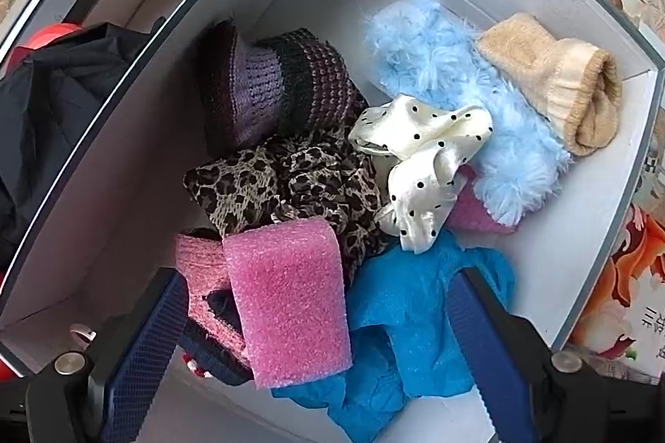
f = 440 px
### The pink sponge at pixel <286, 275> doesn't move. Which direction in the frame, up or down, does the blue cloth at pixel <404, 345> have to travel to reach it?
up

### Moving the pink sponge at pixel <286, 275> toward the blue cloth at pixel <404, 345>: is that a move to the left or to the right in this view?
right

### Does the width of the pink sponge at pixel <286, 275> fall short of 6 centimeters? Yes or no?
Yes

